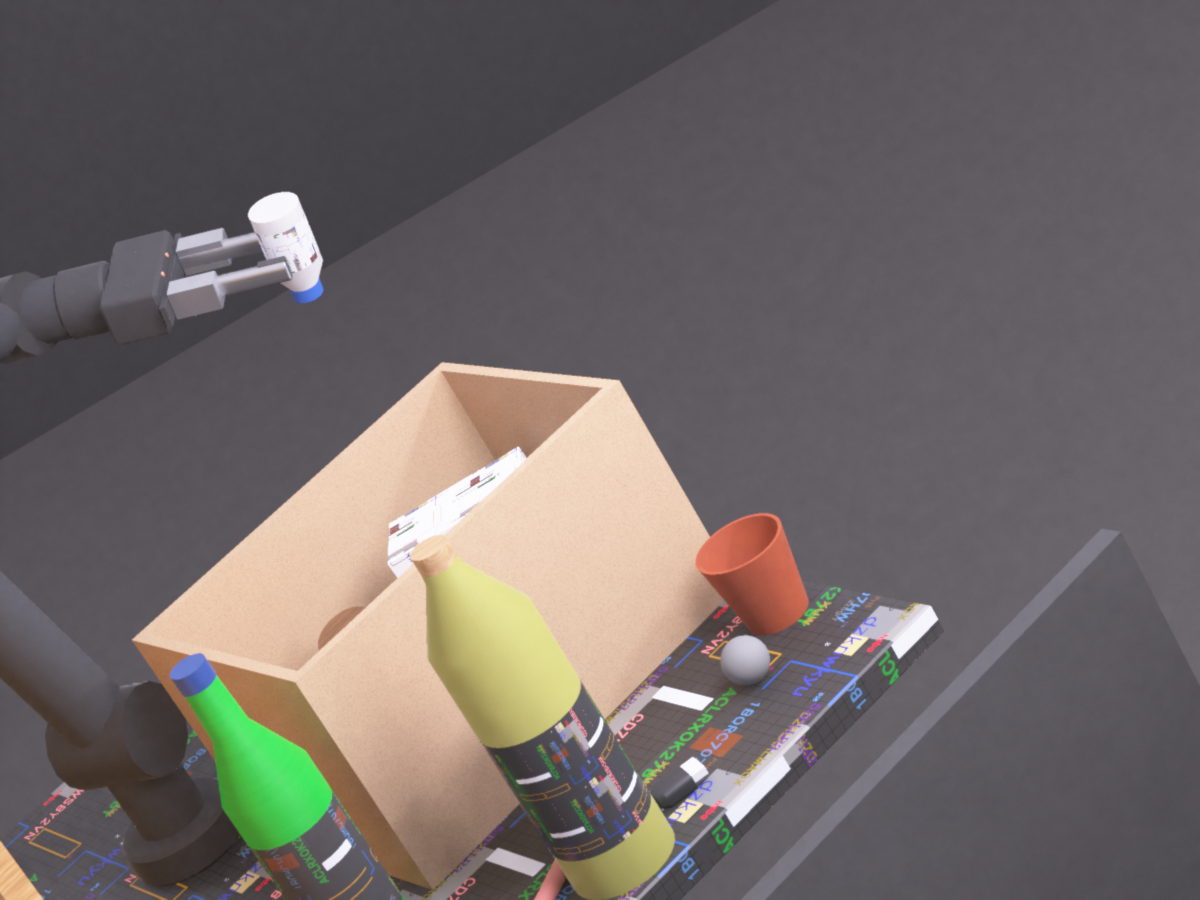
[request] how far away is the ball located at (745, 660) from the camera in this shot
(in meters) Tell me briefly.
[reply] The depth is 2.63 m.
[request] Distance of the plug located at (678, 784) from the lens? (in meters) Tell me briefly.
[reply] Estimated at 2.56 m.
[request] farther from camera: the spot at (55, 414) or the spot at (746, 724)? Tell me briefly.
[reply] Probably the spot at (55, 414).
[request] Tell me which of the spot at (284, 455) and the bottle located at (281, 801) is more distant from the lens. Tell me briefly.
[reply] I'd go with the spot at (284, 455).
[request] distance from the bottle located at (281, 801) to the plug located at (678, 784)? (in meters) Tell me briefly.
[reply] Best guess: 0.31 m.
